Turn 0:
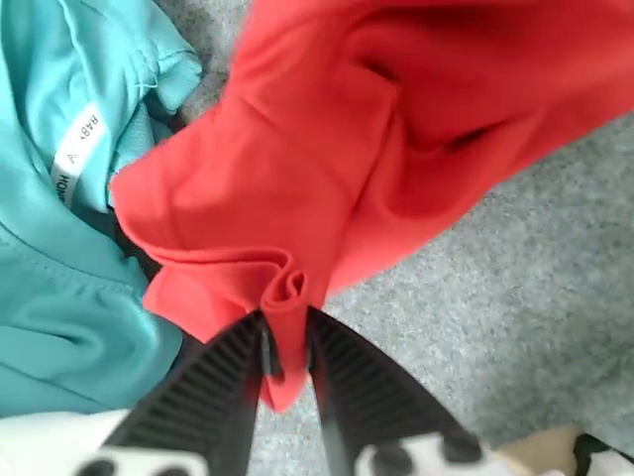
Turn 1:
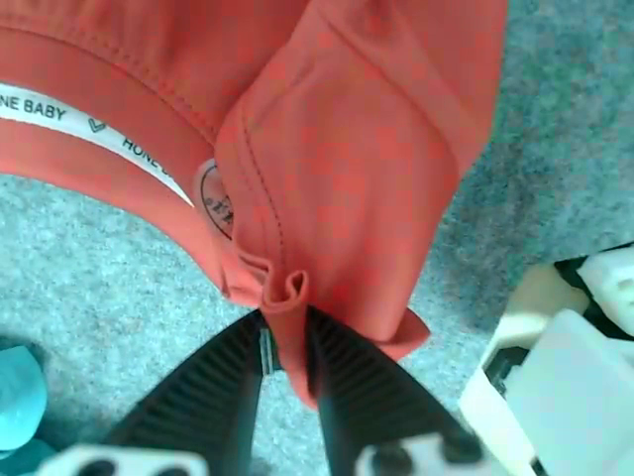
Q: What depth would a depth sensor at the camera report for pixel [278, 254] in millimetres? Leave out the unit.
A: 138
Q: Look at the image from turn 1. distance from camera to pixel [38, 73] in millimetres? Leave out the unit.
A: 126
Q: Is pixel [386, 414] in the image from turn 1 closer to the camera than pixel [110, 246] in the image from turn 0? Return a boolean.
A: True
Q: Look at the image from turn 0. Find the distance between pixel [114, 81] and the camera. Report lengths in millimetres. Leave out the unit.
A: 145
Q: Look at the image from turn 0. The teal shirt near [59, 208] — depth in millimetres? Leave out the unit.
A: 167
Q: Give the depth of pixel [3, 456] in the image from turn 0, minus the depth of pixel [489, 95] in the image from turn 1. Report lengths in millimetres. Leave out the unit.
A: 20
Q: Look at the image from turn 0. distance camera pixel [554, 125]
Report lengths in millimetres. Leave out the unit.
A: 161
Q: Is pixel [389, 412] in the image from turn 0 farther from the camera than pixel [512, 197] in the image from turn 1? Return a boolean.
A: False
